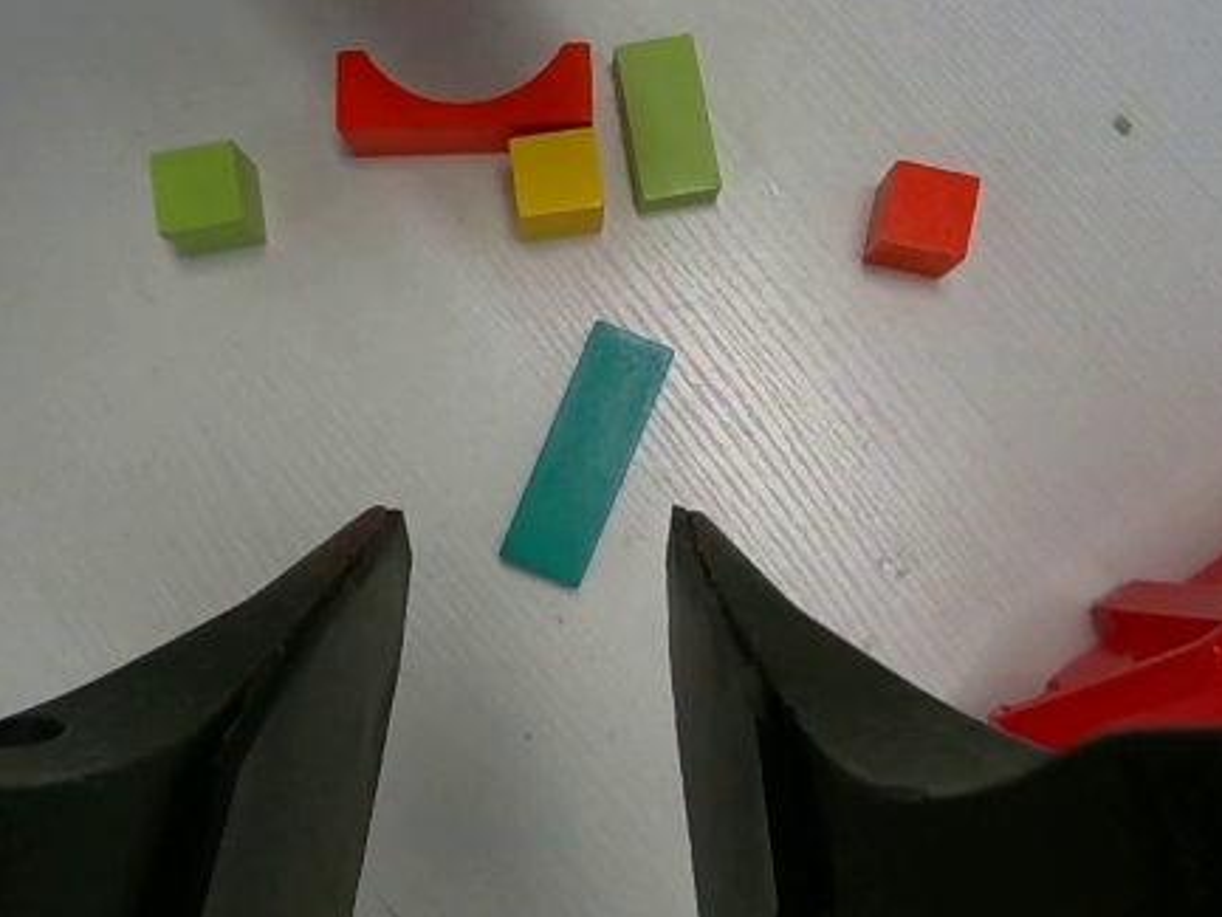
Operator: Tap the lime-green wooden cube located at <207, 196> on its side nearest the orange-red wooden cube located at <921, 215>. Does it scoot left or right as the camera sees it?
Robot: left
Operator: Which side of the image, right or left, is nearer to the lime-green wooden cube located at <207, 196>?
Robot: left
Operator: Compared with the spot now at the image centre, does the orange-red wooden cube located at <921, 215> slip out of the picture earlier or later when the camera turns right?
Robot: later
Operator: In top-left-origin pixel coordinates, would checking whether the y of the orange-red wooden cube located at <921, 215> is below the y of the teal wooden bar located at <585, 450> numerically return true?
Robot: yes
